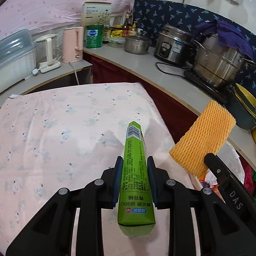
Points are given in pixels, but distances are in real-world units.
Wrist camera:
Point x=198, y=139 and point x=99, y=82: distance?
Approx. 31.6 inches
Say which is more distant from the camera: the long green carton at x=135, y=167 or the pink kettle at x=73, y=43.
The pink kettle
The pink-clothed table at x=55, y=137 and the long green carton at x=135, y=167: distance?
Approx. 10.3 inches
